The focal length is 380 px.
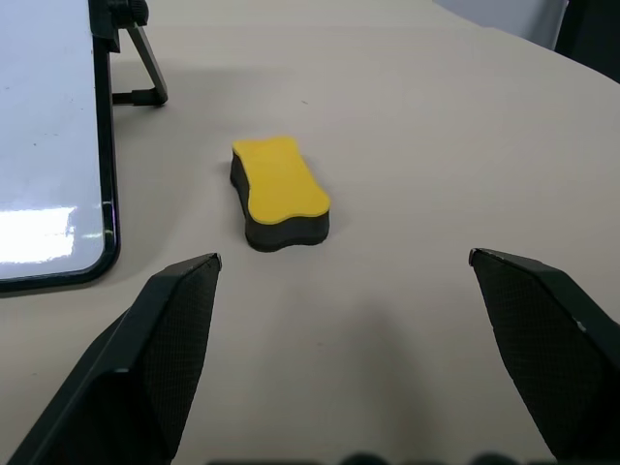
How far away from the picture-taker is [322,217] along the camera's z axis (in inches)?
6.49

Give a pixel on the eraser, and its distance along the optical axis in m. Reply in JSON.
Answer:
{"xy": [278, 188], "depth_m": 0.171}

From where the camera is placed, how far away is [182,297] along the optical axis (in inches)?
2.97

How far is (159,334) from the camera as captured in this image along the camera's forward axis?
0.06m

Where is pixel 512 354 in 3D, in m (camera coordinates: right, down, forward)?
(0.045, 0.027, 0.083)

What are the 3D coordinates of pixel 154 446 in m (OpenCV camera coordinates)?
(-0.027, 0.037, 0.066)

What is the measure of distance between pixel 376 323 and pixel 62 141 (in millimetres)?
150

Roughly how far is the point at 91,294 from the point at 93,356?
0.10m

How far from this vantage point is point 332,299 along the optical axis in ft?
0.52

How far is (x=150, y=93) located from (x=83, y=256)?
0.14m

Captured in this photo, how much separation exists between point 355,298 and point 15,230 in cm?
13.7

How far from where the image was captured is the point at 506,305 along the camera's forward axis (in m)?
0.09

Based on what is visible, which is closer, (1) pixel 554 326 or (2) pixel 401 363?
(1) pixel 554 326

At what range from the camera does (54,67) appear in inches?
6.56

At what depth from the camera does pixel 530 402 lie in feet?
0.25

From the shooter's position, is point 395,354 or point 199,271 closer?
point 199,271

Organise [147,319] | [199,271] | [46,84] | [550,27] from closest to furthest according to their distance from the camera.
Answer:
1. [147,319]
2. [199,271]
3. [46,84]
4. [550,27]

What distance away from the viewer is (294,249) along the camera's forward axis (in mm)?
180
